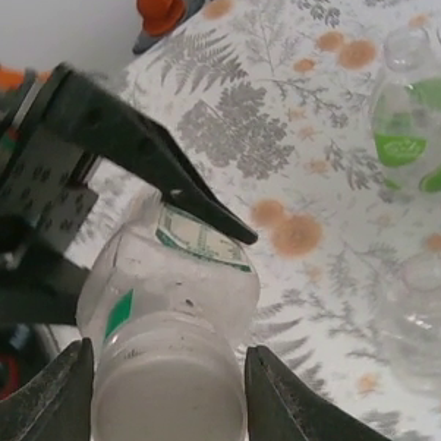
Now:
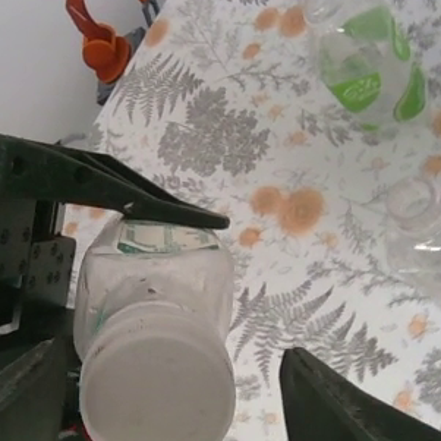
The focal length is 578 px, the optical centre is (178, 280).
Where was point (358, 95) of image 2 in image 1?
[397, 153]
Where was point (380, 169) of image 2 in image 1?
[384, 226]
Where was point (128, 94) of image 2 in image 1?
[168, 55]
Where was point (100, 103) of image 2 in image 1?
[136, 52]
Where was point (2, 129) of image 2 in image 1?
[30, 38]
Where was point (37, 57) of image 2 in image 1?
out of view
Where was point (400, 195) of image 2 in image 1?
[417, 265]
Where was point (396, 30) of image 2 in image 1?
out of view
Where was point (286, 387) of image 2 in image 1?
on the gripper
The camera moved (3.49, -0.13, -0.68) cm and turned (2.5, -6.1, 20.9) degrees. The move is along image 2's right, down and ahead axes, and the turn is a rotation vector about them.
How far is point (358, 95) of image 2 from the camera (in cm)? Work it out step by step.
Same point in image 1: (397, 153)
Lens distortion: small
With the camera's turn undone = (397, 153) rotated by (-2.5, 6.1, -20.9) degrees = (408, 91)
Disparity in x = 408 - 358 = 50 px
Pixels from centre = 408 - 178 = 230 px
Depth = (focal length × move right - pixels from centre × move ahead) / disparity = (578 × 3.49 - 230 × (-0.68)) / 50 = (2017.22 - (-156.4)) / 50 = 2173.62 / 50 = 43.5 cm
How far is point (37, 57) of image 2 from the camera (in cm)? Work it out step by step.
Same point in image 1: out of view, so can't triangulate
Estimated depth ≈ 76.2 cm
